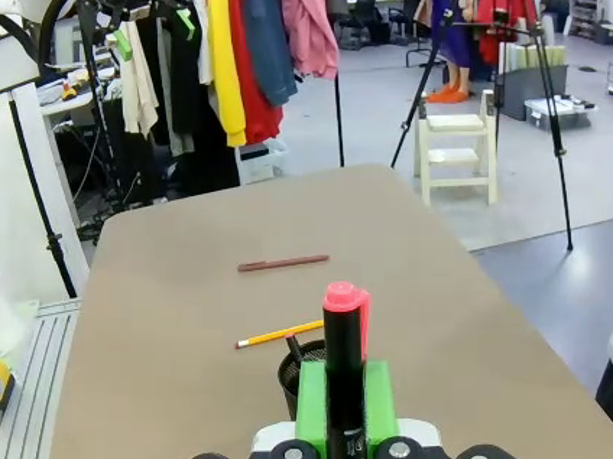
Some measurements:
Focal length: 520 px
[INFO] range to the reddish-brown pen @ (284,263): 80.9 cm
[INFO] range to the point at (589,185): 291.5 cm
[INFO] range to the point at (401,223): 87.8 cm
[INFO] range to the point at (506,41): 410.0 cm
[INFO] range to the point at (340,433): 13.1 cm
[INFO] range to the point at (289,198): 101.0 cm
